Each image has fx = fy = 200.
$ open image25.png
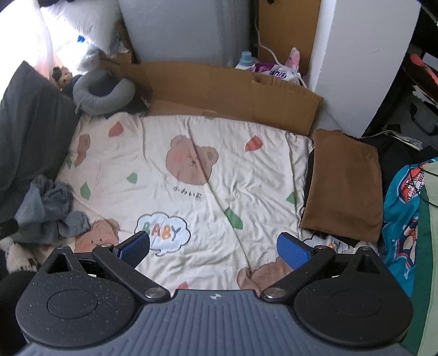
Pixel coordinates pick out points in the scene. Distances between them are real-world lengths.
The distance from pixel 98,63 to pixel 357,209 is 123.5 centimetres.
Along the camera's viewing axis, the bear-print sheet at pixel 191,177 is 68.1 centimetres out.
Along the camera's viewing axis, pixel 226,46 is 65.3 centimetres out.
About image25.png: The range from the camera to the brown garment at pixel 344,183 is 51.3 centimetres.
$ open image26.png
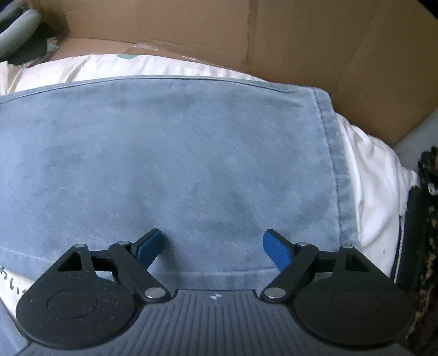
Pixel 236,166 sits 18.4 centimetres from the camera.
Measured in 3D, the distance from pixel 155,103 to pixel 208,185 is 11.4 centimetres.
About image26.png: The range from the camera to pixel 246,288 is 14.6 centimetres.
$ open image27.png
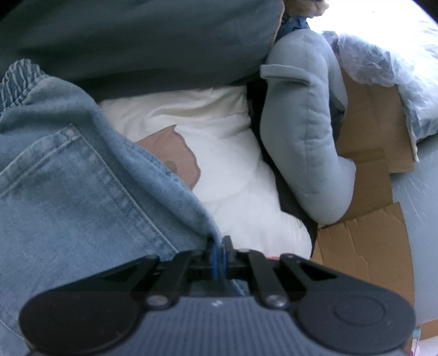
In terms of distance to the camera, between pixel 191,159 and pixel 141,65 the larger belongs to pixel 191,159.
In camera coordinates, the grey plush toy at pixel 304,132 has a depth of 19.7 centimetres.
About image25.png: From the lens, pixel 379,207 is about 47.9 centimetres away.
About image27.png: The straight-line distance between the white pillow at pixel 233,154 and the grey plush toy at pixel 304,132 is 8.4 centimetres.
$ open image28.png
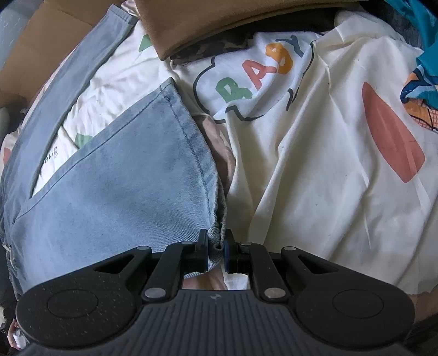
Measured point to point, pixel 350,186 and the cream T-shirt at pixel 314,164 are 3.8 centimetres apart.
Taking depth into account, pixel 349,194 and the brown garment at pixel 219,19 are 20.9 centimetres apart.
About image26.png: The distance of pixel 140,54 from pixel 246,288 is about 36.2 centimetres.
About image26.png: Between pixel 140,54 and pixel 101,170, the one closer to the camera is pixel 101,170.
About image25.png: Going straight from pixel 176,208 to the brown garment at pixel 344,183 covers 52.6 centimetres.
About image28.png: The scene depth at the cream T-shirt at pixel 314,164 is 16.5 centimetres.
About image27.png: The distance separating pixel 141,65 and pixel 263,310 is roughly 19.1 centimetres.
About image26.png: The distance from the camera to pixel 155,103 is 20.7 centimetres.
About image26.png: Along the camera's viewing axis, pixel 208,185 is 17.7 centimetres out.
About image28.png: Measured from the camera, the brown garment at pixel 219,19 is 15.6 centimetres away.
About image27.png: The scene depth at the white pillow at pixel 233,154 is 22.6 centimetres.
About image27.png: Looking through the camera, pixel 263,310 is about 5.1 centimetres away.
